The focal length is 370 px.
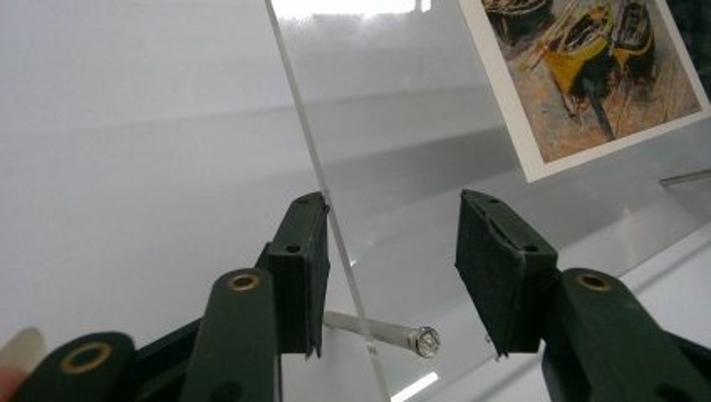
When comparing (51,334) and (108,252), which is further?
(108,252)

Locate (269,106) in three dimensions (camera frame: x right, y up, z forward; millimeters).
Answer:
(-58, 64, 244)

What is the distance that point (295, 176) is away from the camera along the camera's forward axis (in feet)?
0.683

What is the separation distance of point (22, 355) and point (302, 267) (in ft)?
0.317

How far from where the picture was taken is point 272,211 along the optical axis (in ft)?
0.617

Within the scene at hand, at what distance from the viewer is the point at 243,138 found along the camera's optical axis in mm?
219

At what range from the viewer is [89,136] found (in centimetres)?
19.2

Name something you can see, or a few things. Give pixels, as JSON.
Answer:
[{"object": "small steel standoff pin", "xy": [394, 332]}]

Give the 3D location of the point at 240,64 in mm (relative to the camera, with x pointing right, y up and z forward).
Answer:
(-85, 101, 268)

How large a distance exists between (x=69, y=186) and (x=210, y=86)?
109 mm

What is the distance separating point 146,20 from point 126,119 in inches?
4.71

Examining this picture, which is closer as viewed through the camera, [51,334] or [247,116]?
[51,334]

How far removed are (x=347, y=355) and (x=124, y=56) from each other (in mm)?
241

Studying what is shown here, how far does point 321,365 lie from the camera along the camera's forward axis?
5.68 inches

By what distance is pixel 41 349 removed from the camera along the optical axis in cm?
10.8

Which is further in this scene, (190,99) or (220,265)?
(190,99)

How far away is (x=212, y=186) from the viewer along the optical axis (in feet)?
0.622

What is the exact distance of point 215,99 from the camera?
9.29 inches
